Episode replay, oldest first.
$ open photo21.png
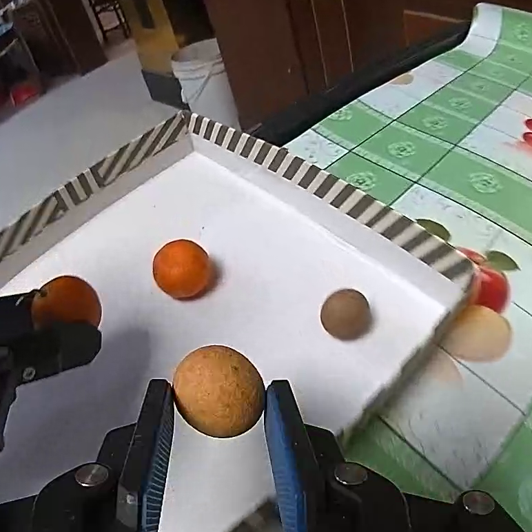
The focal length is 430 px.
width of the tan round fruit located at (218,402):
1.1 inches
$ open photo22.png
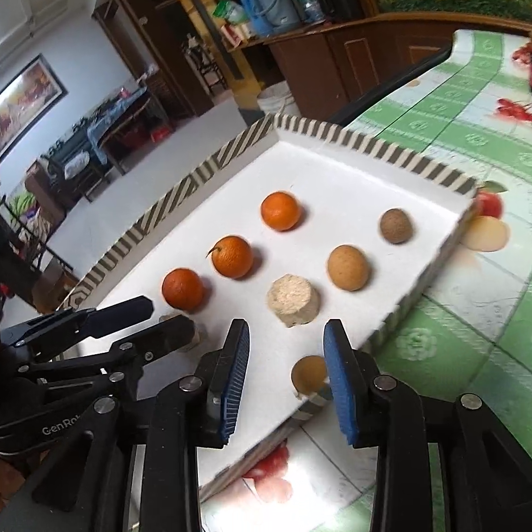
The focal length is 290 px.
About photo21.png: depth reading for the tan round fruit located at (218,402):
4.4 inches
